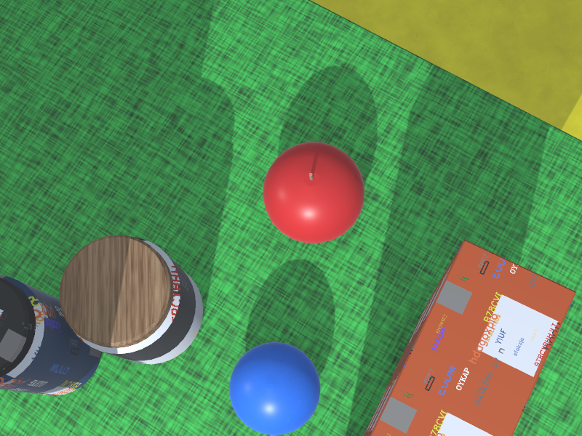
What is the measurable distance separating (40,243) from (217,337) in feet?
0.554

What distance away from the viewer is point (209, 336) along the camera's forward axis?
64.0 cm

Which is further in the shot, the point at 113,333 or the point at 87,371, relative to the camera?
the point at 87,371

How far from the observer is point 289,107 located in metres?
0.685

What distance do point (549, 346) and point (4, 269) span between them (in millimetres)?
446

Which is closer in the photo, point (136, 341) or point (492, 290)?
point (492, 290)

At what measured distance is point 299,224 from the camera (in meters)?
0.598

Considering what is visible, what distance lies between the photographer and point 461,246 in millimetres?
433

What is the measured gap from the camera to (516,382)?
1.354ft

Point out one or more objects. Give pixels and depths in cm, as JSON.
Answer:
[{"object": "ball", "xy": [274, 388], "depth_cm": 56.0}]

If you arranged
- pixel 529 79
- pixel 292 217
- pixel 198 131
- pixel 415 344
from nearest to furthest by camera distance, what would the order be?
1. pixel 415 344
2. pixel 292 217
3. pixel 198 131
4. pixel 529 79

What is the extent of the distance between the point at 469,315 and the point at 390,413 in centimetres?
6.6

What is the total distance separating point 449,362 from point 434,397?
19 millimetres

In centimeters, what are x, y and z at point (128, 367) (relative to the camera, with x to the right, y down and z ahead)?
(-12.8, 11.8, 63.8)

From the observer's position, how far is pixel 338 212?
0.595m

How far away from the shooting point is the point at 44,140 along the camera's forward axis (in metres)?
0.693

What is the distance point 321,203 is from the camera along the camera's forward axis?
590 millimetres

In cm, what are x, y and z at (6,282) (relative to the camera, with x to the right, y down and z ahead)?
(-17.8, 4.0, 50.7)
